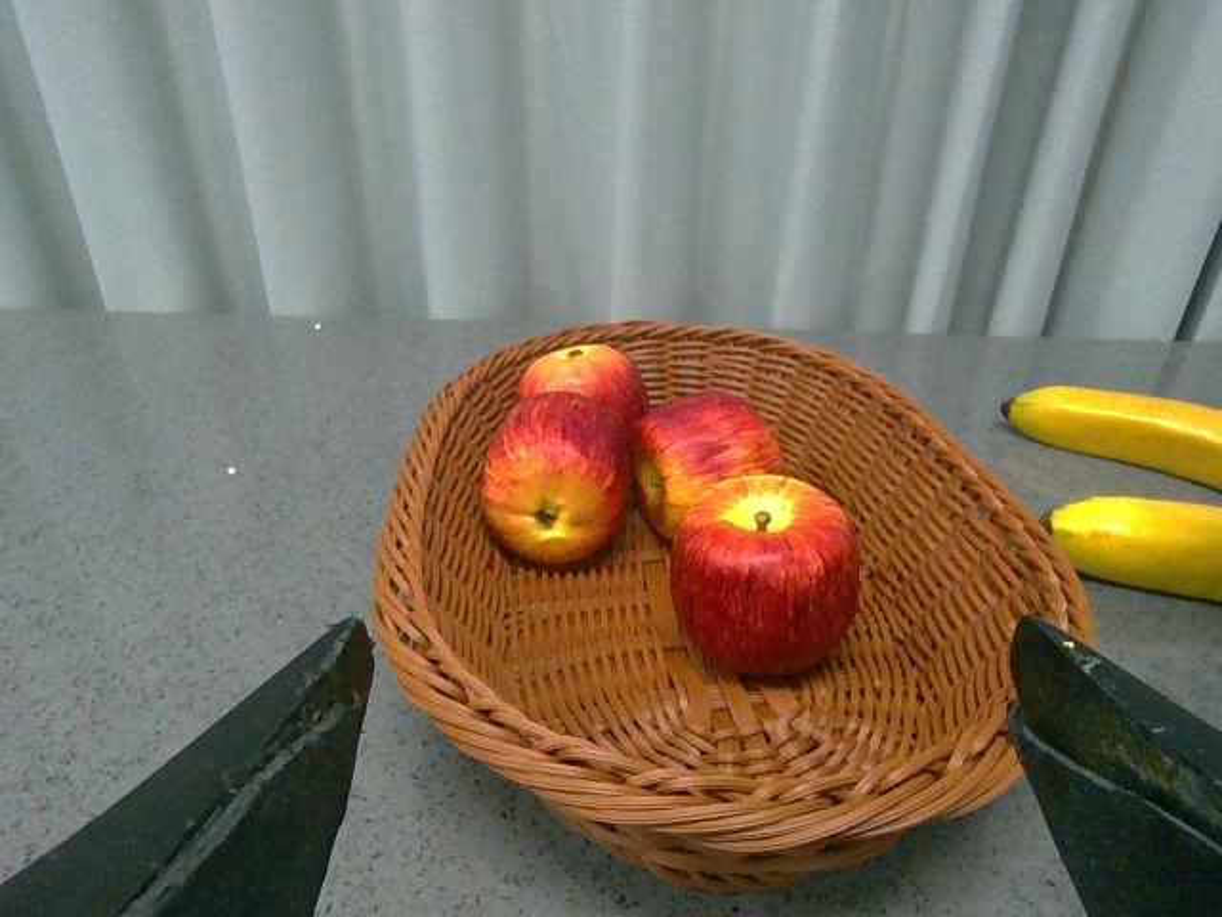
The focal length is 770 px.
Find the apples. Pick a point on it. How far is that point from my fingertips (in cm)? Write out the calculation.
Where the fingertips would meet: at (676, 630), depth: about 10.2 cm
Apples: at (766, 574), depth: about 24.4 cm
Ahead = object depth - fingertip depth = 24.4 - 10.2 = 14.2 cm
Right of the fingertips: about 4.1 cm
Down from the fingertips: about 1.2 cm
Straight-line distance = sqrt(ahead^2 + right^2 + down^2) = sqrt(14.2^2 + 4.1^2 + 1.2^2) = 14.8 cm
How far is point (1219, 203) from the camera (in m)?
0.60
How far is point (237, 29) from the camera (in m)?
0.56
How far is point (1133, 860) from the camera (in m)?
0.08
